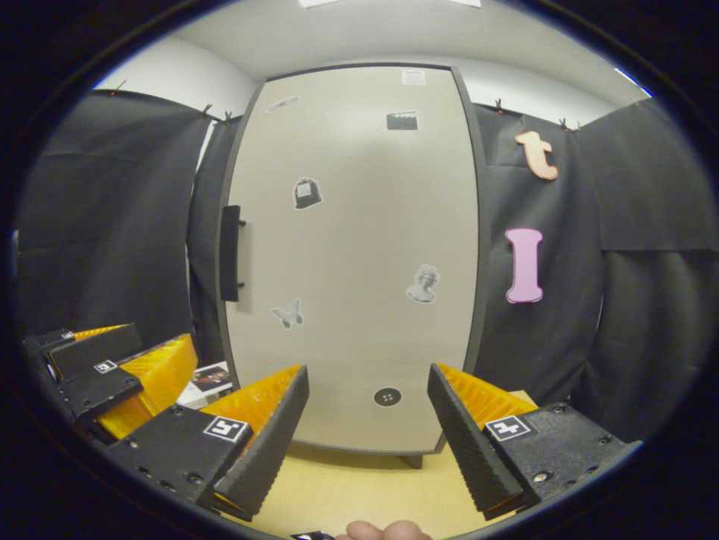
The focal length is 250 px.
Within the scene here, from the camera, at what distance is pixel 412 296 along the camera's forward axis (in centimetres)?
29.6

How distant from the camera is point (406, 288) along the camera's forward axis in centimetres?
29.7

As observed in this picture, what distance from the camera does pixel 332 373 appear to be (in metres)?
0.319

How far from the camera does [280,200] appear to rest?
31.9cm

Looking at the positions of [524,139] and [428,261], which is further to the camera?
[524,139]

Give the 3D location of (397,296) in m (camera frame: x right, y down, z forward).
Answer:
(0.048, 0.038, 0.300)

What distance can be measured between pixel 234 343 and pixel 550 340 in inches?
42.08

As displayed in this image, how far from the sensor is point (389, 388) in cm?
30.7

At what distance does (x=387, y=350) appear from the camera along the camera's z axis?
305 millimetres

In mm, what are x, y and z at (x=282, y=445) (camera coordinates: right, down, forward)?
(-37, 92, 79)

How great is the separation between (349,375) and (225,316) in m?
0.225

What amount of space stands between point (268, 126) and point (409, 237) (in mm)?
322

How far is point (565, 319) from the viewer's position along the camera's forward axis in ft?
2.151

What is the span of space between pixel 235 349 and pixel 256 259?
0.179 meters

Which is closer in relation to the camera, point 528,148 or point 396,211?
point 396,211

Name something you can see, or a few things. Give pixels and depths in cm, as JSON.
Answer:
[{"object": "handle", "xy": [230, 253], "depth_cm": 31.3}, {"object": "bust", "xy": [422, 283], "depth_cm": 29.3}]

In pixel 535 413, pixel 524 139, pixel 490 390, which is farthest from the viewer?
pixel 524 139

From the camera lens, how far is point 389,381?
12.06 inches
